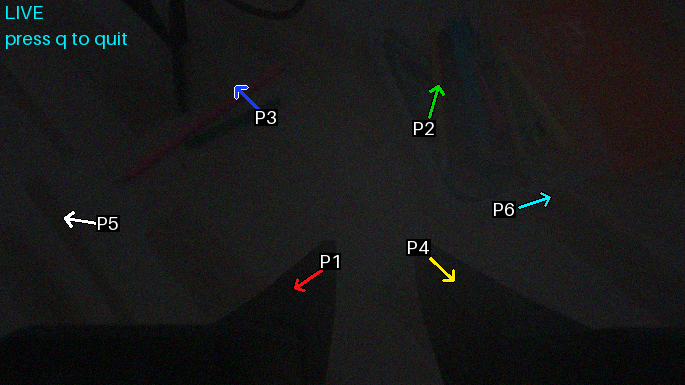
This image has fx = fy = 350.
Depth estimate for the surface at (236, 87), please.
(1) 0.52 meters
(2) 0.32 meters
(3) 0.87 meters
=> (2) 0.32 meters
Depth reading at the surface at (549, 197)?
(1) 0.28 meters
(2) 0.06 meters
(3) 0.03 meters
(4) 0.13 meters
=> (1) 0.28 meters
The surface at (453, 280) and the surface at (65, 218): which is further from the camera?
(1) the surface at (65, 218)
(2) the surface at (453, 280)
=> (1) the surface at (65, 218)
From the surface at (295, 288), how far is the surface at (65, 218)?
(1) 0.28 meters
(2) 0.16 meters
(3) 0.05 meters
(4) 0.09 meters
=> (1) 0.28 meters
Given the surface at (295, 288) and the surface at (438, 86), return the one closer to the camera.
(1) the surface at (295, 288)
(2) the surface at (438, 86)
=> (1) the surface at (295, 288)
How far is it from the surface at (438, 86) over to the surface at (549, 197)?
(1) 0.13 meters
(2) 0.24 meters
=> (1) 0.13 meters
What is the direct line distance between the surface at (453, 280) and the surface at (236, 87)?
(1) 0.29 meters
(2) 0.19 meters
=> (1) 0.29 meters
